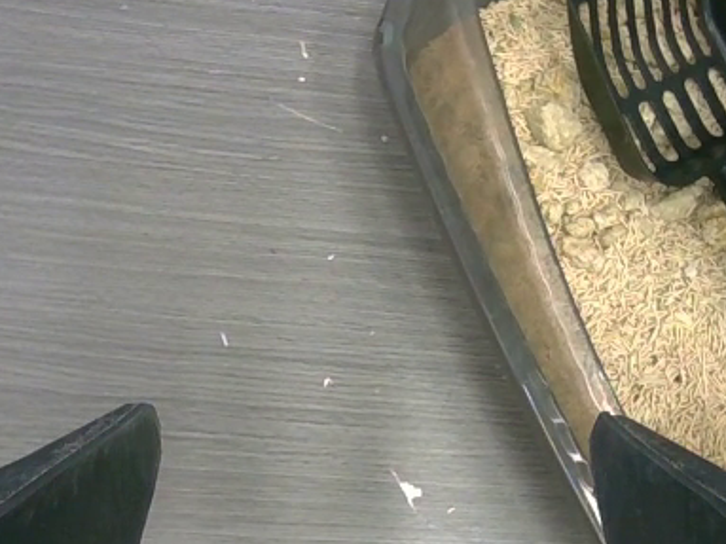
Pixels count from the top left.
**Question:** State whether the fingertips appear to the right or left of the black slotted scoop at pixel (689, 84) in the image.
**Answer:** left

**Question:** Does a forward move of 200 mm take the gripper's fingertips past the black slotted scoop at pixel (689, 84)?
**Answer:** no

